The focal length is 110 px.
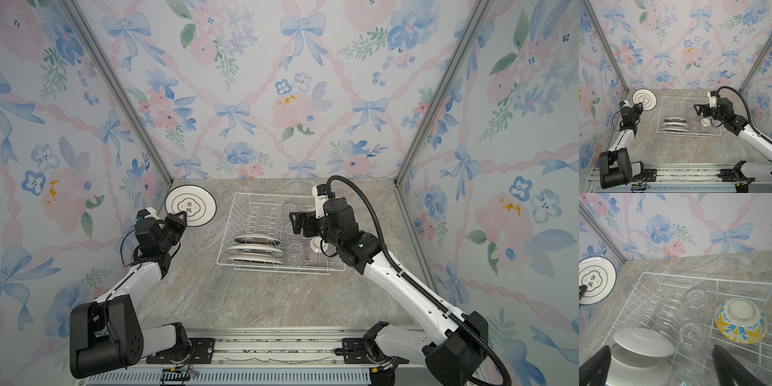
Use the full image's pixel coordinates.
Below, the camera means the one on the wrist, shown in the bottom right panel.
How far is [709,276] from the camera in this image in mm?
474

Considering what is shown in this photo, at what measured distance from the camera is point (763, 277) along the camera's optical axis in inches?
15.95

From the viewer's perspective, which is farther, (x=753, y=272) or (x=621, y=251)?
(x=621, y=251)

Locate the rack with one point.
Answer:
[682,276]

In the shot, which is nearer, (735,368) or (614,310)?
(735,368)

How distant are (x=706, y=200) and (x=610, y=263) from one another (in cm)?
39.9

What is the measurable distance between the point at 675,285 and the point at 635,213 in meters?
0.371

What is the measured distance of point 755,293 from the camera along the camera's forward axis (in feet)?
1.262

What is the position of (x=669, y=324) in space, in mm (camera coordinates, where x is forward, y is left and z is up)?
(402, 25, -120)

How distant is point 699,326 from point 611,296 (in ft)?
1.850

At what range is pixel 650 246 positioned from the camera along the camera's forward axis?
0.628 metres

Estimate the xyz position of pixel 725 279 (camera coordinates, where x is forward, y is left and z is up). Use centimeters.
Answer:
(44.5, -18.6, 3.8)

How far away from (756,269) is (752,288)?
80 mm

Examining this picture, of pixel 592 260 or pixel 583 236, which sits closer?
pixel 592 260

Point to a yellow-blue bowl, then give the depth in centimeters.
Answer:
(741, 321), 27.8 centimeters

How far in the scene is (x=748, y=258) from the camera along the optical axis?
46.3 centimetres

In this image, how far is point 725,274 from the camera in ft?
1.493

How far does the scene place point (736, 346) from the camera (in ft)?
1.054

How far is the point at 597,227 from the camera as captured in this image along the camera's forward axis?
602mm
